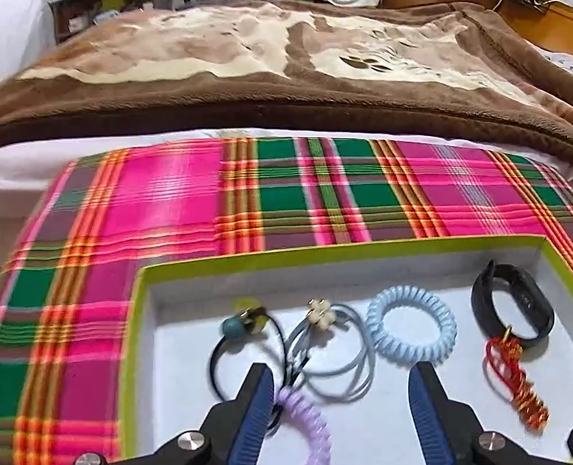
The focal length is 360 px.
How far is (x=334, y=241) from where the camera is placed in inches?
10.07

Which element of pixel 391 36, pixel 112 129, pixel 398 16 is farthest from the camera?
pixel 398 16

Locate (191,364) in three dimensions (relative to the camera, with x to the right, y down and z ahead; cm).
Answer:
(-5.3, 6.9, 18.1)

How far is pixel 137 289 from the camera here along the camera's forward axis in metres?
0.178

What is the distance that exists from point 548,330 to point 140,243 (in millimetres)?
288

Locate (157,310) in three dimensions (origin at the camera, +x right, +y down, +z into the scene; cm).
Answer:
(-7.7, 4.3, 20.0)

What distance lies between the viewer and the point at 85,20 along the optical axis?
69.06 inches

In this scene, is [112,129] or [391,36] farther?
[391,36]

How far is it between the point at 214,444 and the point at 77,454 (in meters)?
0.127

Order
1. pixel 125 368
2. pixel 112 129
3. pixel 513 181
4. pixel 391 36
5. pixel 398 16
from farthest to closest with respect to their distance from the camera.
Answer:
pixel 398 16, pixel 391 36, pixel 112 129, pixel 513 181, pixel 125 368

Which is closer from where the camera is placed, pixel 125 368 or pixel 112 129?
pixel 125 368

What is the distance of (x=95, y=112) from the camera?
452mm

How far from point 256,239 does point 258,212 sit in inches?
1.13

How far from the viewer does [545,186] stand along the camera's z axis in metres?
0.330

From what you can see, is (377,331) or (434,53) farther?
(434,53)

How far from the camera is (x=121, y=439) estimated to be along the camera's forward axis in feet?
0.393

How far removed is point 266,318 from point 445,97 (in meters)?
0.618

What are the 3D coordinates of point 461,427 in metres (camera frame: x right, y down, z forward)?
(0.043, 0.048, 0.073)

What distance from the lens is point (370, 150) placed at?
348mm

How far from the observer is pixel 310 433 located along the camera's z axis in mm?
147

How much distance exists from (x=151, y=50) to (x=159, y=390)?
867 mm

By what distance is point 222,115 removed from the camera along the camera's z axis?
46.3 cm

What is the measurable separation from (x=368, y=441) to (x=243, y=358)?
0.078m
